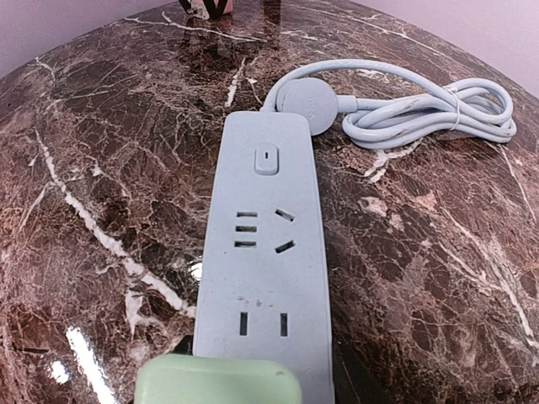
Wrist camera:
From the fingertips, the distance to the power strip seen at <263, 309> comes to 0.7 inches.
